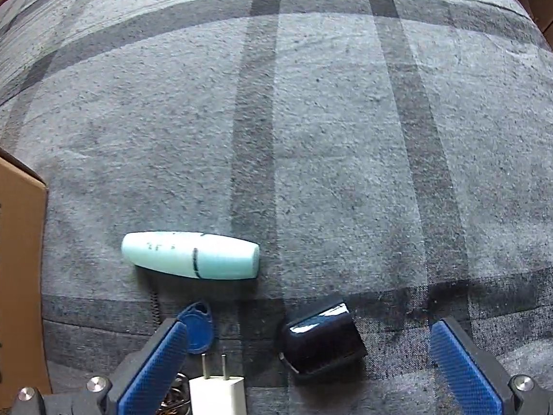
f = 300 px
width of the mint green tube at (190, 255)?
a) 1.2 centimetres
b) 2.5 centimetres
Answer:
b
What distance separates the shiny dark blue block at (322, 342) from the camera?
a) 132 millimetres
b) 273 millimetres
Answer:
a
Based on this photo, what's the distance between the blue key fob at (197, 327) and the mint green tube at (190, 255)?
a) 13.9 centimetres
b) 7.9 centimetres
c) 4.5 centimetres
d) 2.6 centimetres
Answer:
c
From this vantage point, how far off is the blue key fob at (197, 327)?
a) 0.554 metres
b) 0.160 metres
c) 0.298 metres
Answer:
b
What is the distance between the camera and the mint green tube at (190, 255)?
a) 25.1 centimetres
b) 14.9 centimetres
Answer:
b
